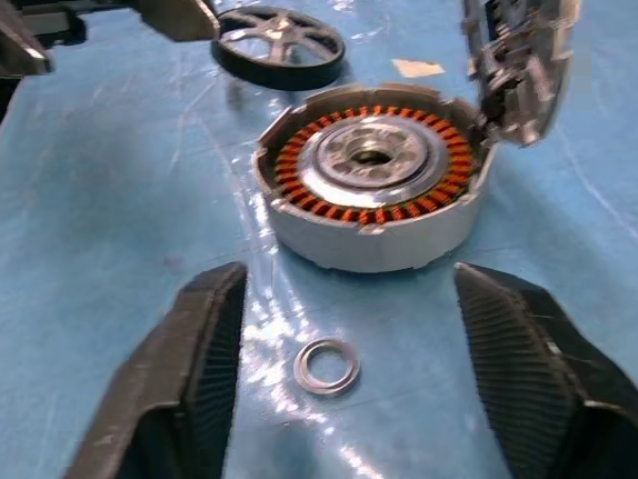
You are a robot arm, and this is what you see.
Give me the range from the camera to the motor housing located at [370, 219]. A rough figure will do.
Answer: 15 centimetres
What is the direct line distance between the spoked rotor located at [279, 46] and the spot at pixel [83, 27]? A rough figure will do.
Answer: 11 centimetres
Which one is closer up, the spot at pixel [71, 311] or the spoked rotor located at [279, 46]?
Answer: the spot at pixel [71, 311]
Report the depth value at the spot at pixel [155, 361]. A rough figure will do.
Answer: 7 centimetres
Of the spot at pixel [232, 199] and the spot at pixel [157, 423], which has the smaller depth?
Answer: the spot at pixel [157, 423]
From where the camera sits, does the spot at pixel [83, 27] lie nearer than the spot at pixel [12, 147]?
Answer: yep
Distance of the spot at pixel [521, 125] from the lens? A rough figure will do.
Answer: 14 centimetres
